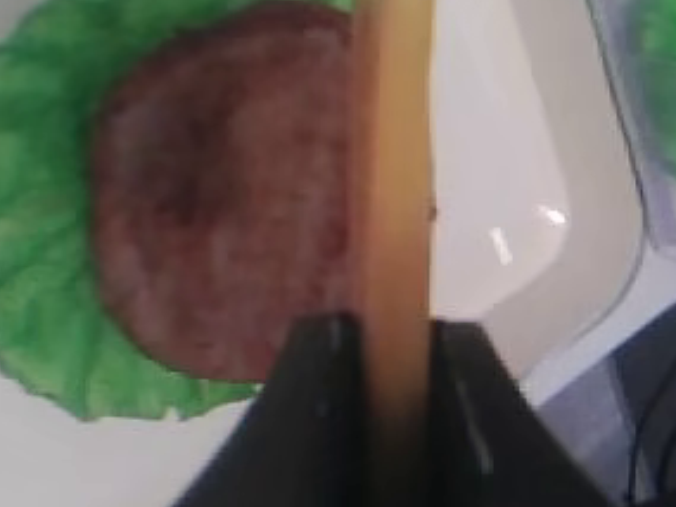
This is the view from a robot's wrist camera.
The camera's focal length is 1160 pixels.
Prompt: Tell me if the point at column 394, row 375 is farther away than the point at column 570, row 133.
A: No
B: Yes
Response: A

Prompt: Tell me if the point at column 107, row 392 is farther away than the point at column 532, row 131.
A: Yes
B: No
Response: B

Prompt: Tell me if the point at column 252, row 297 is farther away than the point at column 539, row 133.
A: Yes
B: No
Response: B

